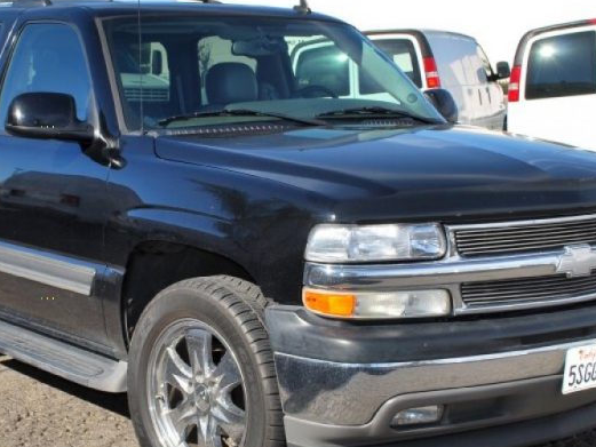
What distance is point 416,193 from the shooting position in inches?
136

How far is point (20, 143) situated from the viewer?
4814 millimetres

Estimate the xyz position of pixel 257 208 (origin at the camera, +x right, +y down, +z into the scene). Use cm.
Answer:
(-13, -5, 357)

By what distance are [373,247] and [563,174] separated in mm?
851

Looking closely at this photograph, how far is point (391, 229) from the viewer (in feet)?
11.1

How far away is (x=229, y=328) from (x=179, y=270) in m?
0.60

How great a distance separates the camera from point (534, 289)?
11.7 ft

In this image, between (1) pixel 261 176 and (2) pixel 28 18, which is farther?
(2) pixel 28 18

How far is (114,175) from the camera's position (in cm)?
420

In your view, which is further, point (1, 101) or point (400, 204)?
point (1, 101)

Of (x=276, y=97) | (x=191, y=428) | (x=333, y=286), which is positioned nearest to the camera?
(x=333, y=286)

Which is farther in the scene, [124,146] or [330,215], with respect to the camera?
[124,146]

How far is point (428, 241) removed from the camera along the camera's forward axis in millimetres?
3387

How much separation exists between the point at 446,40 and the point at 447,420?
9683 mm

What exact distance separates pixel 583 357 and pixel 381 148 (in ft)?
3.45

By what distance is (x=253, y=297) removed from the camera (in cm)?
363

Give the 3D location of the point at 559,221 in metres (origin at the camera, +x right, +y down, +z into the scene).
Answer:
(0.89, -0.01, 3.62)

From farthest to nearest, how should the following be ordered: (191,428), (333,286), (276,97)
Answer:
(276,97) > (191,428) > (333,286)

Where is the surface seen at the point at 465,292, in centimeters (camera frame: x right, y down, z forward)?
(54, 22, 343)

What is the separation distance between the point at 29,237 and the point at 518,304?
2.25 m

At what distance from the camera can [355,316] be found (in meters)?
3.34

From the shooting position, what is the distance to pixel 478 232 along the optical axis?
11.4 feet

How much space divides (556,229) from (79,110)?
2.10m
